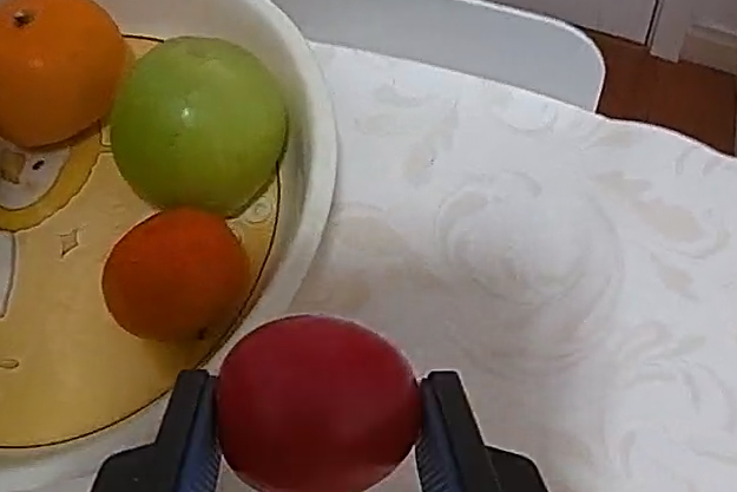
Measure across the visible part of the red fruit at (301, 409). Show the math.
Actual span ~ 3.1 cm
Endpoints: (216, 409), (420, 409)
Apparent span = 420 - 216 = 204 px
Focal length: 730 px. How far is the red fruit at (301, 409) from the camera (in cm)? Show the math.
Distance = focal length * actual span / apparent span = 730 * 3.1 / 204 = 11.1 cm
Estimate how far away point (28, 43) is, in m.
0.217
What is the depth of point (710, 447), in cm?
16.9
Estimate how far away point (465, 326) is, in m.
0.199
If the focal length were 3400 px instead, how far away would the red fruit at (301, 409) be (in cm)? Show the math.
Distance = focal length * actual span / apparent span = 3400 * 3.1 / 204 = 51.7 cm
